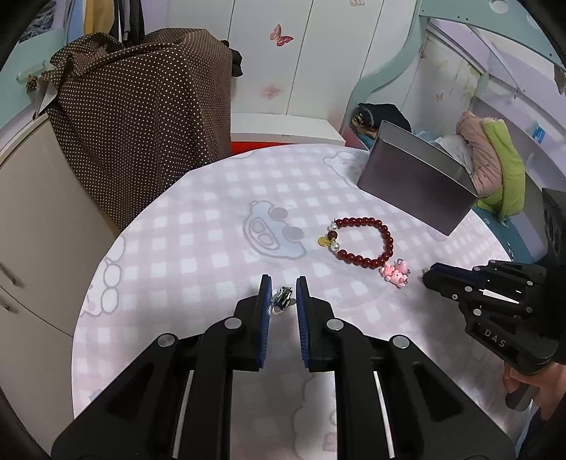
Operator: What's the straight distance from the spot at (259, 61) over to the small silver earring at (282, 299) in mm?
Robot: 1241
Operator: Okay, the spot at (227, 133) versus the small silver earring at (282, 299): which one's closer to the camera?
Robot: small silver earring at (282, 299)
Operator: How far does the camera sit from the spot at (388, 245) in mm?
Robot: 186
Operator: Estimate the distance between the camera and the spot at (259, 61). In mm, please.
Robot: 922
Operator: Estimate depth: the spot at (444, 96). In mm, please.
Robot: 1083
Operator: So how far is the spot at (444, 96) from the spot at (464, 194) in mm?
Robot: 1682
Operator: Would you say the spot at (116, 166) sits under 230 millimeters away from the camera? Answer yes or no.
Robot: no
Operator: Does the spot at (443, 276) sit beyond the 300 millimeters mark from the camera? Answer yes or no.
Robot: no
